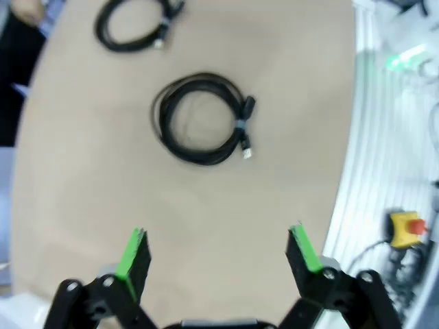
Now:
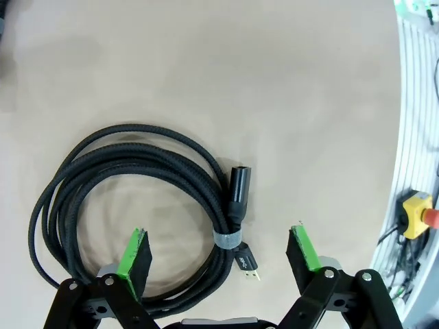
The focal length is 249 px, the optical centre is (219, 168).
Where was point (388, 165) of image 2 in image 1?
[340, 128]
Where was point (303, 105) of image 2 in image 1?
[284, 82]
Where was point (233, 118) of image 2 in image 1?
[251, 79]
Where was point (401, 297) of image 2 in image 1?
hidden
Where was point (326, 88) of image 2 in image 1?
[297, 77]
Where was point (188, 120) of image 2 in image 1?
[233, 75]
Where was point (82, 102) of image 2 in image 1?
[195, 59]
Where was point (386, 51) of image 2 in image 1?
[341, 67]
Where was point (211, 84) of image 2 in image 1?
[245, 65]
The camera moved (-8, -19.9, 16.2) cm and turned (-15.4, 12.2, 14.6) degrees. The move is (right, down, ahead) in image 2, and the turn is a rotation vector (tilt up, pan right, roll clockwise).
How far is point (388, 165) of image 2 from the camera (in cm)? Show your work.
Same point in image 1: (340, 128)
Lens distortion: too large to triangulate
Depth by eye: about 20.2 cm
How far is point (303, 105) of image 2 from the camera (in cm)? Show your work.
Same point in image 1: (284, 82)
Lens distortion: too large to triangulate
Depth by eye: about 16.5 cm
